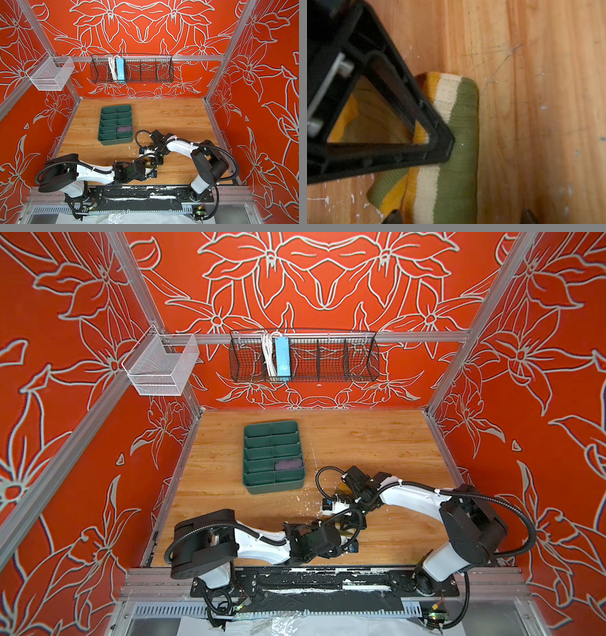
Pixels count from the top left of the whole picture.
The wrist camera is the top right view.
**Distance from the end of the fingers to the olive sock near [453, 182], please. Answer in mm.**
18 mm

